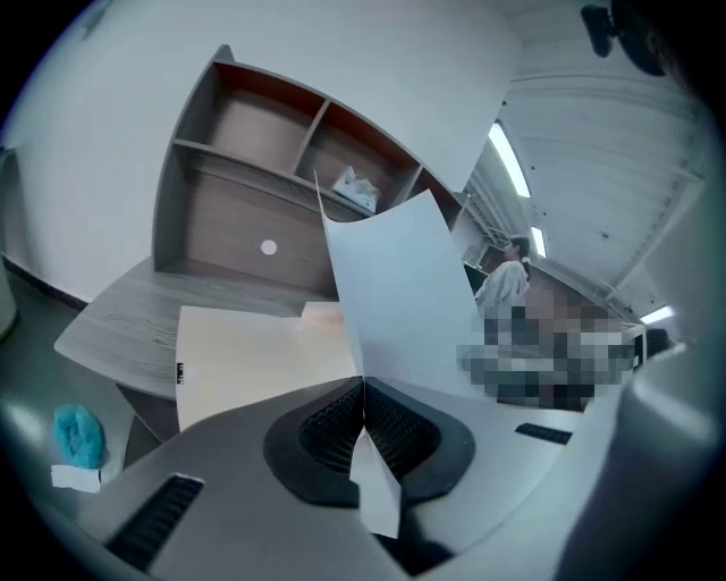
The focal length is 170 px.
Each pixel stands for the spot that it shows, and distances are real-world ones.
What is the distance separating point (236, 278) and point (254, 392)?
1.309 feet

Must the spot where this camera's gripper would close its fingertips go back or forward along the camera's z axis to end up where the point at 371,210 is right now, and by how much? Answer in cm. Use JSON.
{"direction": "forward", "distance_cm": 34.9}

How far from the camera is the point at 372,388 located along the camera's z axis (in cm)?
9.5

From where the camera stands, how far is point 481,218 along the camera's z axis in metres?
3.479

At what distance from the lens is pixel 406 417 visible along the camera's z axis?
0.222 feet

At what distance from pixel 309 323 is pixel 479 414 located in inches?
18.01

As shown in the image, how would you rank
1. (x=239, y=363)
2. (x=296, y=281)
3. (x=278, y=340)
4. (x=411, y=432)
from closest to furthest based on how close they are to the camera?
(x=411, y=432) < (x=239, y=363) < (x=278, y=340) < (x=296, y=281)

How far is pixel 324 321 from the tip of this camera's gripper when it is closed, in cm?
41.7

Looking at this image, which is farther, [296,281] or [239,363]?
[296,281]

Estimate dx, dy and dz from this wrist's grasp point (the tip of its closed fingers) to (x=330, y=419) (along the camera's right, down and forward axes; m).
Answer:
(-0.023, 0.006, -0.040)

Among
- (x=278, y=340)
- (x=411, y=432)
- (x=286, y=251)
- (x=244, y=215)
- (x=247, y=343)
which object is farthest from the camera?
(x=286, y=251)

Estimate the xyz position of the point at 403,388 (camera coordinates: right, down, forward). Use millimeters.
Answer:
(24, 55, 91)

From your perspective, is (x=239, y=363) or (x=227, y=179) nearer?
(x=239, y=363)

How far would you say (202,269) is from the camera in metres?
0.416

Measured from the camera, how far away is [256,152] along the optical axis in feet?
1.160

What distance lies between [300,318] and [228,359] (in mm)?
239

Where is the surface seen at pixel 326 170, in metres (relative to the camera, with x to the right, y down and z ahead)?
(-0.111, -0.384, 0.459)

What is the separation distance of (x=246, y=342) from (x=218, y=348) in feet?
0.197

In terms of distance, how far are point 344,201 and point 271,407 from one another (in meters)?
0.456

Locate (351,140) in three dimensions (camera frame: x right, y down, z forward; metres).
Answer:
(-0.033, -0.481, 0.426)

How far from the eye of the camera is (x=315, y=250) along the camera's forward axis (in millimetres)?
587

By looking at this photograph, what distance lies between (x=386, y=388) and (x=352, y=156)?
61.8cm

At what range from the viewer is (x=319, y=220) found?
0.535 metres

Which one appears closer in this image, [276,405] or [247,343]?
[276,405]

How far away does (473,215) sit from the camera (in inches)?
132.29

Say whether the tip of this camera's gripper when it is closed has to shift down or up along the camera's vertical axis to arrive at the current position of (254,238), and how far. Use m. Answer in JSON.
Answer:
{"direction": "up", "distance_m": 0.232}

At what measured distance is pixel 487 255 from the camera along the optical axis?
14.142 feet
